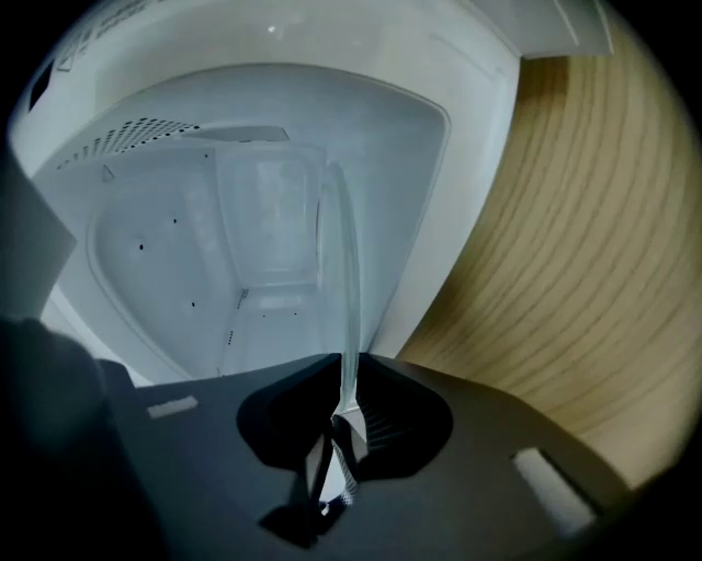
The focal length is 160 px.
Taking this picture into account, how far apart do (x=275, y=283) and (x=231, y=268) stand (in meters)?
0.097

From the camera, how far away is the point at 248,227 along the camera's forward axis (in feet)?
0.881

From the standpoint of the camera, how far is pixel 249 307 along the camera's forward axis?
315 millimetres

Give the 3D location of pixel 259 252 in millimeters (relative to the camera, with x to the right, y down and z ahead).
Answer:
(-183, -50, 302)

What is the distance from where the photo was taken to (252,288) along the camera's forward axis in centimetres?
33.9

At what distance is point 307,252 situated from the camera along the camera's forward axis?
321mm

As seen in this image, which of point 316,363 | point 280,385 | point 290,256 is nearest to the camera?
point 280,385

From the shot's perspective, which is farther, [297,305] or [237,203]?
[297,305]

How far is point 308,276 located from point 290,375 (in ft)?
0.975

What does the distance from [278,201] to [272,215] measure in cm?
2.8

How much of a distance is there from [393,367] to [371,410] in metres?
0.036

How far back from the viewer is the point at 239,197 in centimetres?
23.4

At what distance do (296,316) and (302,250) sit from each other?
0.134m

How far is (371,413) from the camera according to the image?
0.085 m

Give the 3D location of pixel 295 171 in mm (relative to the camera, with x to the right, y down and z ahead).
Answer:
(-89, -169, 229)

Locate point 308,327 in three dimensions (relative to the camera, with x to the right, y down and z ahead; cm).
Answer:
(-8.5, 9.7, 31.4)

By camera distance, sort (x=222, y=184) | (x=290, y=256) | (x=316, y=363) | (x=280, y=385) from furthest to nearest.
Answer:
(x=290, y=256) > (x=222, y=184) > (x=316, y=363) > (x=280, y=385)

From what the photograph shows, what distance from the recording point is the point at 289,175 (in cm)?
23.1

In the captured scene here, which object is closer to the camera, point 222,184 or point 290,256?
point 222,184

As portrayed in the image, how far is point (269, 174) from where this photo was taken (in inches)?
8.84

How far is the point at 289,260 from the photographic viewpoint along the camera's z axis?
0.324m

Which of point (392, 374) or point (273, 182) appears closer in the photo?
point (392, 374)

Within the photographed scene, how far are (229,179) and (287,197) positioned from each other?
105 mm
